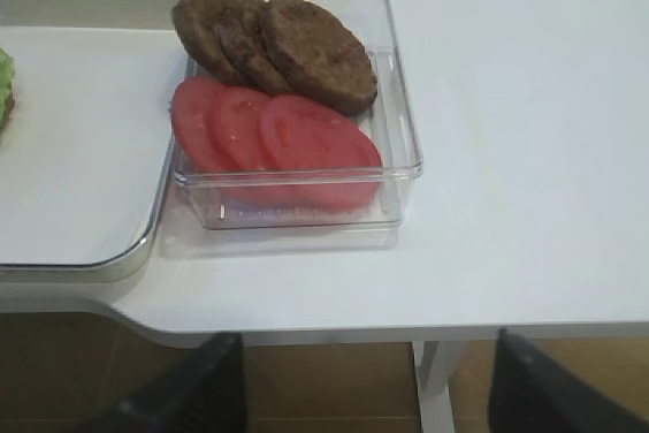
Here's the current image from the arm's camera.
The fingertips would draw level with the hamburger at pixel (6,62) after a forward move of 28.8 centimeters.
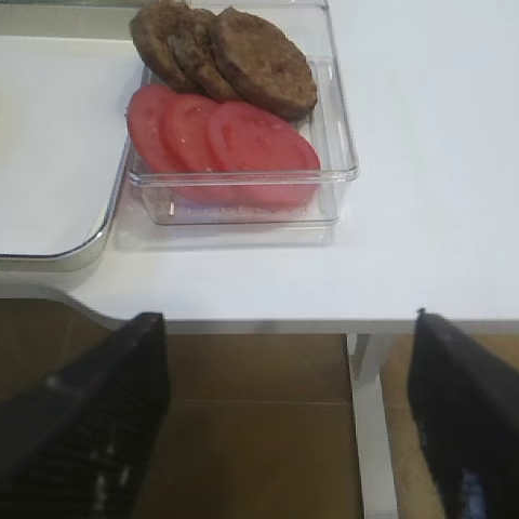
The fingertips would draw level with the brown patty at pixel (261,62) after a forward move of 29.5 centimeters.
